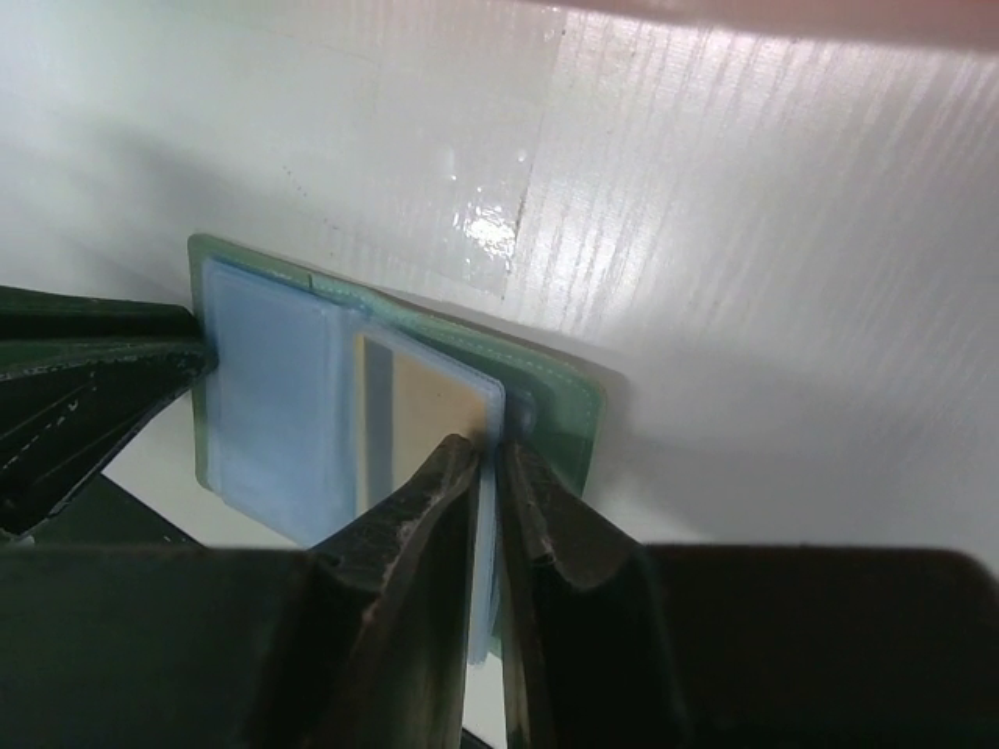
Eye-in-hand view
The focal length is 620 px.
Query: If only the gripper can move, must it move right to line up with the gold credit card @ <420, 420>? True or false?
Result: false
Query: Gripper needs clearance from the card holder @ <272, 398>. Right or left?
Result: right
